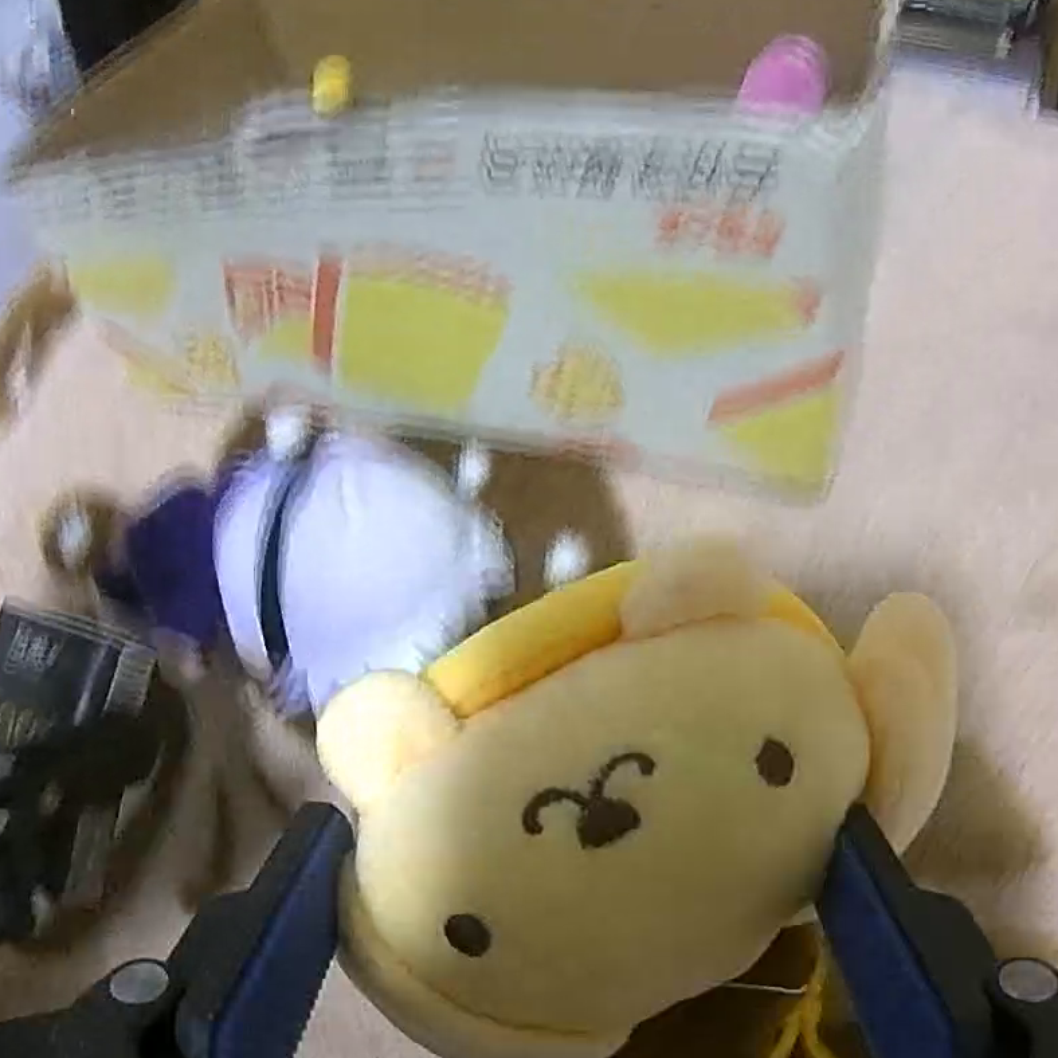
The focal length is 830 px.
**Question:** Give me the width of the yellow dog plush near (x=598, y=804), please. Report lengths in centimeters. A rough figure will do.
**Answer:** Probably around 6 cm.

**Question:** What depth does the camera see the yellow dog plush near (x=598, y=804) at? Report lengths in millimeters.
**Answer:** It's about 97 mm away.

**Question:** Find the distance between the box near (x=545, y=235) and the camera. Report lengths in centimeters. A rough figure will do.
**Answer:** Close to 16 cm.

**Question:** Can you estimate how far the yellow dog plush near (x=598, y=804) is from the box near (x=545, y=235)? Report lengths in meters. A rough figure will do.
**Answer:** Looks like 0.12 m.

